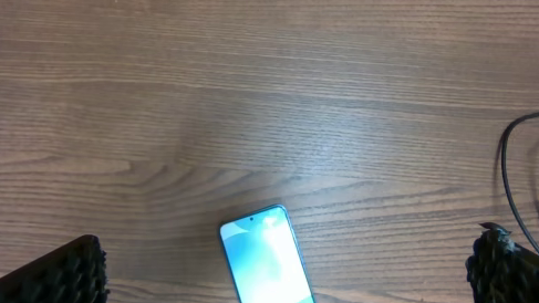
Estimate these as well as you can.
Gripper needs to go left or right to reach the phone @ (266, 263)? Answer in a sentence.
The answer is left.
How far forward of the tool tip is the phone @ (266, 263), along the tool axis? Tell me briefly.
The phone @ (266, 263): 20.9cm.
wrist view, how much up or down to line the jaws with the phone @ (266, 263)? Answer in a sentence.
I'd say 22.5cm down.
